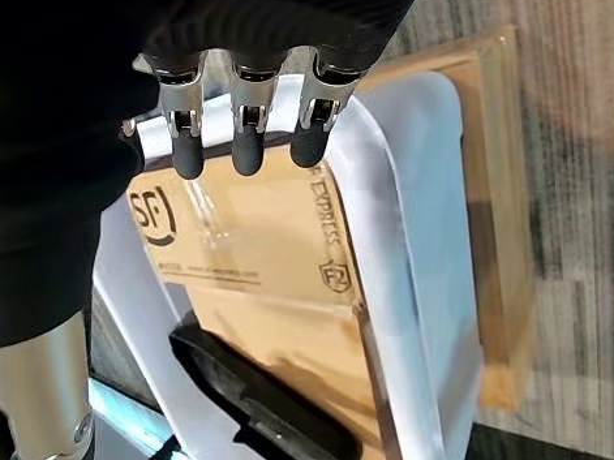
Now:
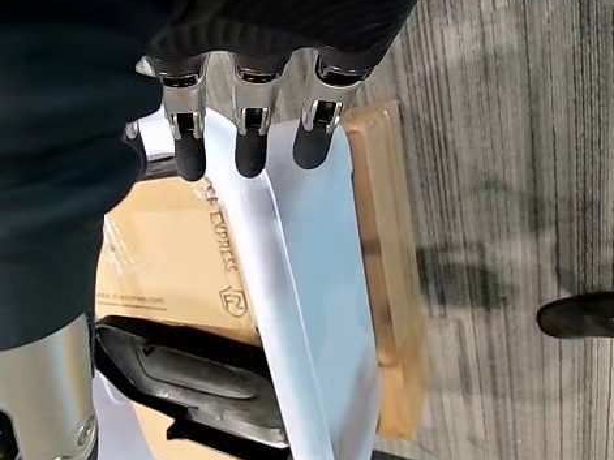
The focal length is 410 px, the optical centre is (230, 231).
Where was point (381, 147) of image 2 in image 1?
[496, 79]
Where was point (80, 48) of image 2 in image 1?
on the gripper
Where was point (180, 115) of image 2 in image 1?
on the gripper
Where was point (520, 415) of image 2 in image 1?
out of view
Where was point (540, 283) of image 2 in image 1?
out of view
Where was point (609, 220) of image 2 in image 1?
out of view
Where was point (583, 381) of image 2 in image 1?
out of view
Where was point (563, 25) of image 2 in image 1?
out of view
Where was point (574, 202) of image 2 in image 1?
out of view
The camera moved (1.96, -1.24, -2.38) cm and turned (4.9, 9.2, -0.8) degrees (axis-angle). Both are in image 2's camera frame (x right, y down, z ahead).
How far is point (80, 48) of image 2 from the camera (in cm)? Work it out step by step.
Match in image 1: it moves with the camera, so can't triangulate
Depth by eye ≈ 5.1 cm
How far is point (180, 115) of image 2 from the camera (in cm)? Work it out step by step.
Match in image 1: it moves with the camera, so can't triangulate
Depth by eye ≈ 15.5 cm
